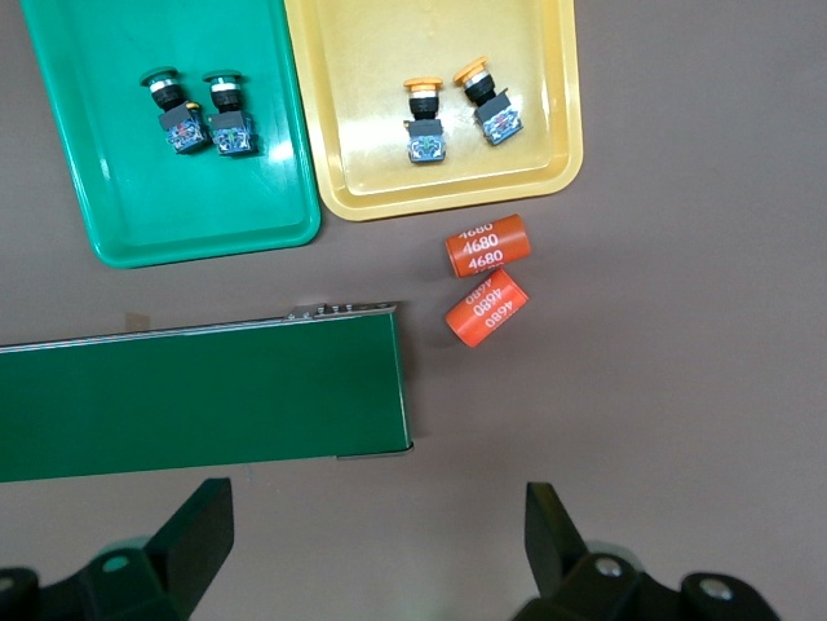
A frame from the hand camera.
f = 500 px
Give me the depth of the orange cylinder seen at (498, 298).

About 52.0 centimeters

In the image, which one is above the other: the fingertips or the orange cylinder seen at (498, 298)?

The orange cylinder seen at (498, 298)

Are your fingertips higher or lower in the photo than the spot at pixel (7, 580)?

Higher

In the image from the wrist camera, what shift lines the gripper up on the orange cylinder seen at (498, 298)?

Right 9.8 centimeters, then up 3.3 centimeters

